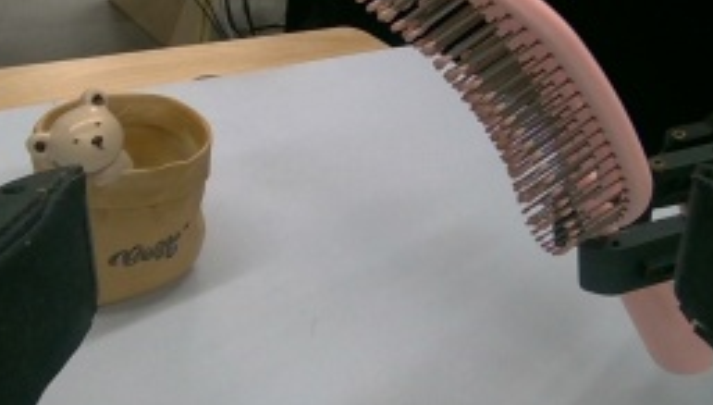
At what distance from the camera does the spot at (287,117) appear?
468 millimeters
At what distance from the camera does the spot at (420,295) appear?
347 millimeters
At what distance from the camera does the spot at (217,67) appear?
543 millimeters
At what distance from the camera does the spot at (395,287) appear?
347 millimeters
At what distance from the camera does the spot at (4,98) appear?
427 millimeters
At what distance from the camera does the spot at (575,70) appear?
149 millimeters
